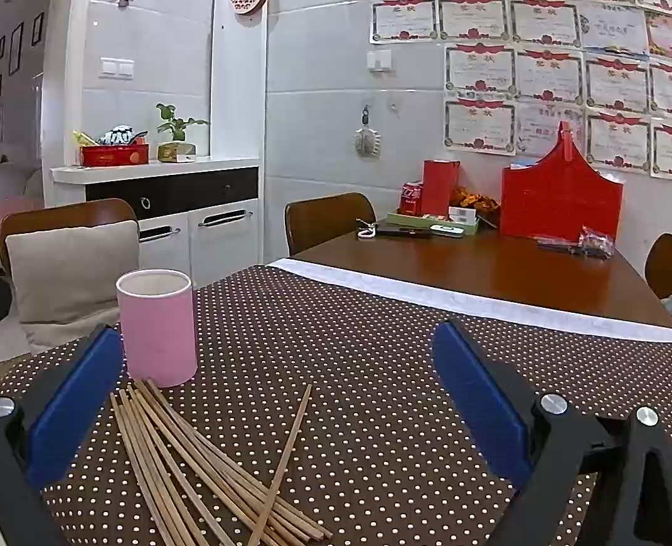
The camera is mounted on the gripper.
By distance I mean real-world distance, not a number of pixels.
Question: Tell me how far it is between pixel x=552, y=222 and pixel x=160, y=42. No need to be exact.
Answer: about 175 cm

Question: Who is nearer to the camera, pixel x=552, y=222 or pixel x=239, y=114?
Answer: pixel x=552, y=222

Question: From the camera, how far is pixel x=286, y=459? No need to be exact.
Answer: about 30 cm

Question: How far is pixel x=286, y=459 to pixel x=364, y=283? No need to be exact.
Answer: about 44 cm

